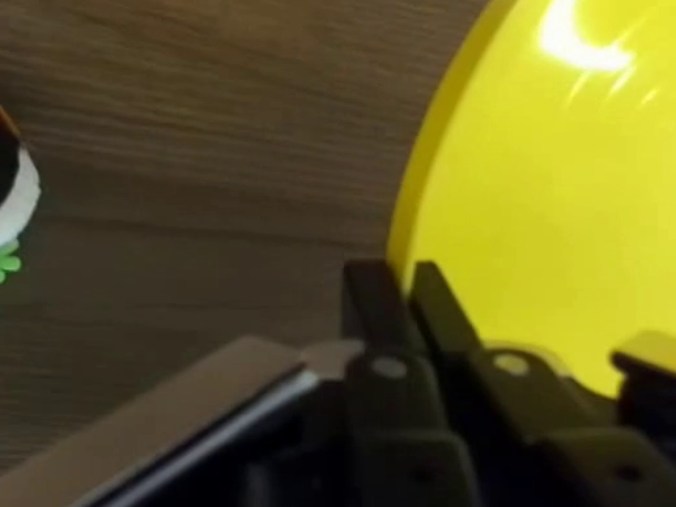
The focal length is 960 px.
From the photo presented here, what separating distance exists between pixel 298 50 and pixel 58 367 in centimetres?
13.6

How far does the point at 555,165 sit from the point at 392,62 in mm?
140

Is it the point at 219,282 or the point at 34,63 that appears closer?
the point at 34,63

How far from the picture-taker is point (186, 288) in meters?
0.332

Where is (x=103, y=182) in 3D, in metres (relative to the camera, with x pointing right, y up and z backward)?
(-0.076, 0.023, -0.303)

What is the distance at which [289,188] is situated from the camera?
0.332 meters

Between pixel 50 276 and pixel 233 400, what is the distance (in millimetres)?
215

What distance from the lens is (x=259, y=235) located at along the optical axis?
0.336 metres

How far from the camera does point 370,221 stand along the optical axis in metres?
0.352

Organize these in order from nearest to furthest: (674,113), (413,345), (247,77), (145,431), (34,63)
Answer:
(145,431)
(413,345)
(674,113)
(34,63)
(247,77)

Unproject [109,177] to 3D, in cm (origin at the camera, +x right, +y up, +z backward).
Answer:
(-7.4, 2.5, -30.3)

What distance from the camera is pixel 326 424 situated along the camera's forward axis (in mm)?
121

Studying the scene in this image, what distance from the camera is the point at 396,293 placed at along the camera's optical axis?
0.513 ft

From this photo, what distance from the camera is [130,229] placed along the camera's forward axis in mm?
314

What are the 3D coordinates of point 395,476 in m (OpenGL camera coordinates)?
(0.006, -0.022, -0.099)

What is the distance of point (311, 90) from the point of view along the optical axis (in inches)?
12.60

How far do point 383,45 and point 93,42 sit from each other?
0.098 meters

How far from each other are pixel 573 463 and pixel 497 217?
0.097 metres

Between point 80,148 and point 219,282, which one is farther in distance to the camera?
point 219,282

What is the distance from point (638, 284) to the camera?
0.218 metres

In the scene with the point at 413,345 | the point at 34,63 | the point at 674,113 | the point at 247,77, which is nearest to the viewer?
the point at 413,345

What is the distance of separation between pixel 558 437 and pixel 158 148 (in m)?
0.219

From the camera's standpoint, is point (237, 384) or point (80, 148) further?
point (80, 148)
